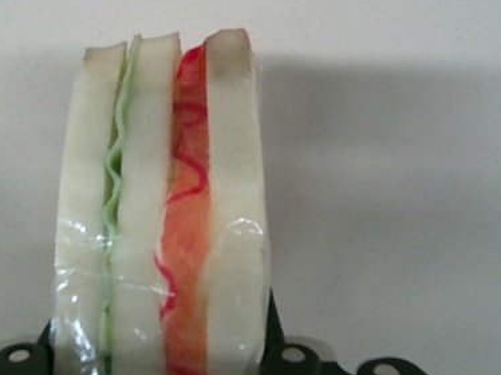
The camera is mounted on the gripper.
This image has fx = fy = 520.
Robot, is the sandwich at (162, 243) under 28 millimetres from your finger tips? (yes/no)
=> no
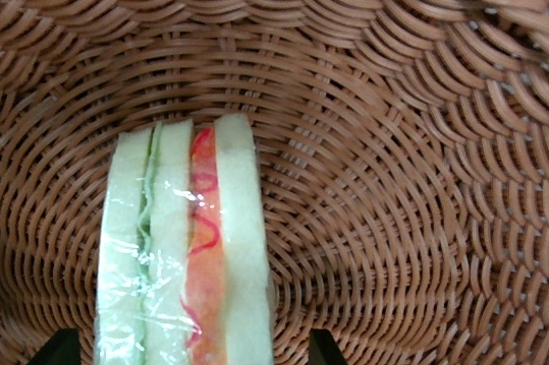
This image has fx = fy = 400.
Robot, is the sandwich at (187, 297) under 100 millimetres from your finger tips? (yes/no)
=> yes
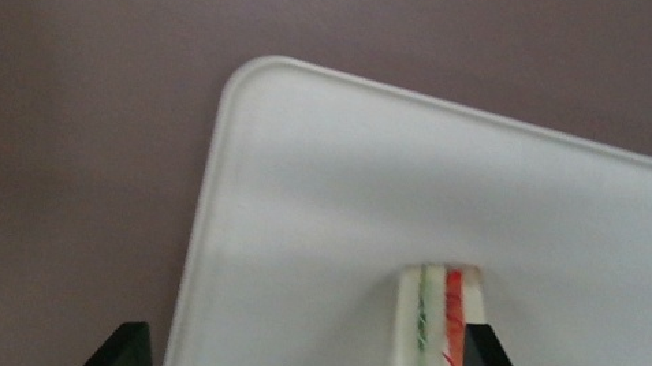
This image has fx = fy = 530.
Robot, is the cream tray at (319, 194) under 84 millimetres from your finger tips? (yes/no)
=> no
